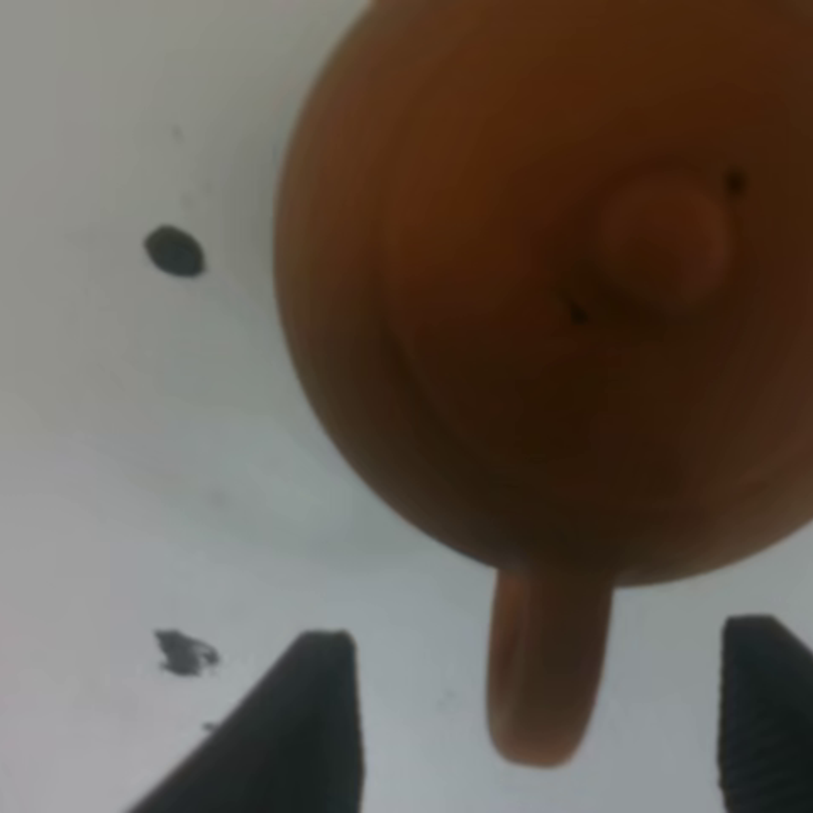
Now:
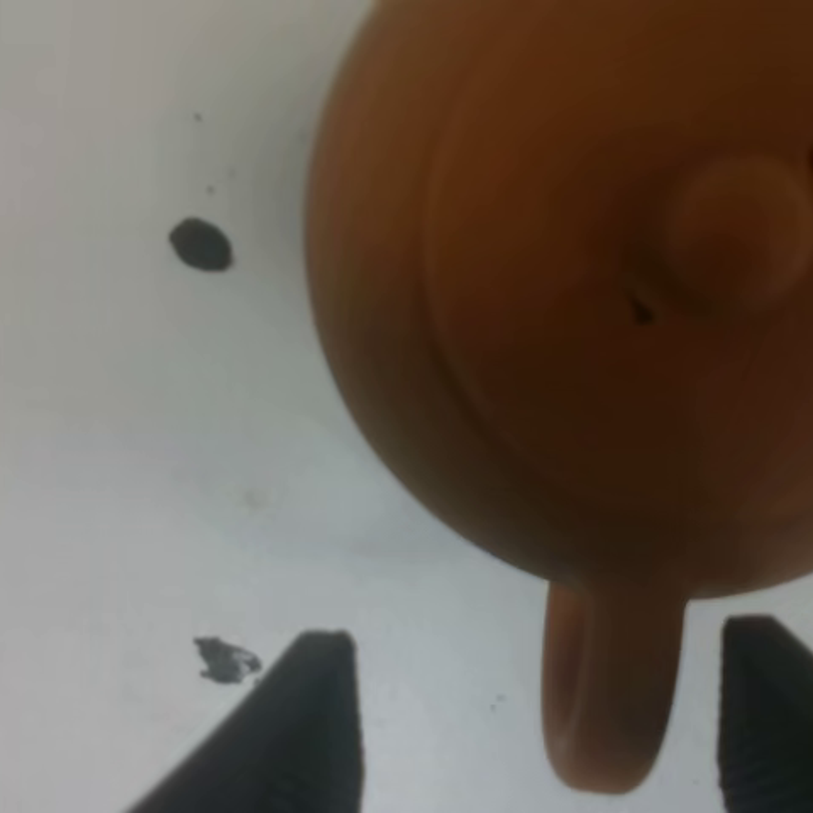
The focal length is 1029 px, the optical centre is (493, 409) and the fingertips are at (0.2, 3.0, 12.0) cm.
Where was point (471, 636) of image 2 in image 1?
[427, 630]
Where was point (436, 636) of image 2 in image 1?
[393, 631]
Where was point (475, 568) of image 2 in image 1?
[432, 565]
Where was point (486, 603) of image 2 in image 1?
[443, 599]
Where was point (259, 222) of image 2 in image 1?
[232, 233]
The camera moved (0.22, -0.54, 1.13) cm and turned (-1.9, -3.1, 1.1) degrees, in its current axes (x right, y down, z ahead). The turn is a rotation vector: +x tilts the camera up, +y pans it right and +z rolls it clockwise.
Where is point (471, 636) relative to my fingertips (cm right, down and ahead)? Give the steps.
In image 1: (427, 630)
Lens distortion: small
Corrected for the turn = (427, 630) rotated by (1.9, 3.1, -1.1) degrees = (487, 595)
Parallax in y = 595 - 636 = -41 px
Pixels from centre = 595 - 409 = 186 px
Depth = (focal length * move down - pixels from centre * move ahead) / parallax = (1029 * (-0.54) - 186 * 1.13) / (-41) = (-555.66 - 210.18) / (-41) = -765.84 / (-41) = 18.7 cm
Right of the camera = (x - centre x) * depth / focal length = (471 - 493) * 18.7 / 1029 = -0.4 cm
Down from the camera = (y - centre y) * depth / focal length = (636 - 409) * 18.7 / 1029 = 4.1 cm
From the fingertips = (right, down, depth) - fingertips = (-0.4, 4.1, 18.7) - (0.2, 3.0, 12.0) = (-0.6, 1.1, 6.7) cm
Is that point where the fingertips would close? no
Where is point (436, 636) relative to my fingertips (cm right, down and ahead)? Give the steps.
In image 1: (393, 631)
Lens distortion: small
Corrected for the turn = (393, 631) rotated by (1.9, 3.1, -1.1) degrees = (453, 596)
Parallax in y = 596 - 636 = -40 px
Pixels from centre = 596 - 409 = 187 px
Depth = (focal length * move down - pixels from centre * move ahead) / parallax = (1029 * (-0.54) - 187 * 1.13) / (-40) = (-555.66 - 211.31) / (-40) = -766.97 / (-40) = 19.2 cm
Right of the camera = (x - centre x) * depth / focal length = (436 - 493) * 19.2 / 1029 = -1.1 cm
Down from the camera = (y - centre y) * depth / focal length = (636 - 409) * 19.2 / 1029 = 4.2 cm
From the fingertips = (right, down, depth) - fingertips = (-1.1, 4.2, 19.2) - (0.2, 3.0, 12.0) = (-1.3, 1.2, 7.2) cm
Is that point where the fingertips would close? no
